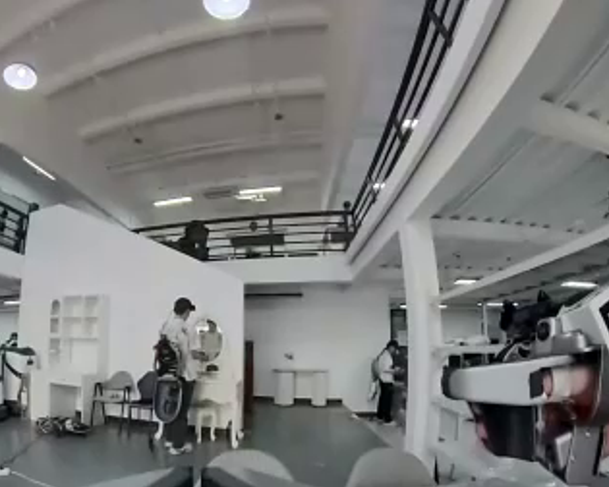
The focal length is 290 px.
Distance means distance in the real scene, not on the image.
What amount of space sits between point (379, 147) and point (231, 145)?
431.9 cm

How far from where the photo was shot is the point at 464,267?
563.7 cm

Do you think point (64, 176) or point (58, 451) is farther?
point (64, 176)

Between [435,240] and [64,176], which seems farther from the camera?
[64,176]

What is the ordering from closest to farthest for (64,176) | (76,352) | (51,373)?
1. (51,373)
2. (76,352)
3. (64,176)

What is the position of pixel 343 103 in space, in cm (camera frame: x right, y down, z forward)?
(80.7, -260.5, 571.4)

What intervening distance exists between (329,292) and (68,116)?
23.767 feet

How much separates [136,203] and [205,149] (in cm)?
339.3

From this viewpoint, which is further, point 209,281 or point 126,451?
point 209,281

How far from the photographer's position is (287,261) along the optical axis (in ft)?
17.555

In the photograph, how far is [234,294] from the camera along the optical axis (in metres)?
3.845

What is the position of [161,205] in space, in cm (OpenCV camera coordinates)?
(-450.4, -141.8, 889.0)

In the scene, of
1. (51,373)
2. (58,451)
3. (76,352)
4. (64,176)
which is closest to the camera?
(58,451)

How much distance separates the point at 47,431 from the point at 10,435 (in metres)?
0.479

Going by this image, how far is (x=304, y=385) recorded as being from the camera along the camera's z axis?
5.716 metres

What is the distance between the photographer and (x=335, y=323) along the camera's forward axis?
624.1 cm

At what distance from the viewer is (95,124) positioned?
579.6 cm

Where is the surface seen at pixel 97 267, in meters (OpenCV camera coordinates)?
(-3.071, 0.226, 3.677)

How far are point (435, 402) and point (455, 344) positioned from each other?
22.74 inches

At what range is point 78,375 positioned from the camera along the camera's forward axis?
2.741m

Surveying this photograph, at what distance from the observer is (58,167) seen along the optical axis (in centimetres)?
512.9

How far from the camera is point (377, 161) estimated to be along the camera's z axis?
4.461m

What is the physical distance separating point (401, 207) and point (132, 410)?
4235mm
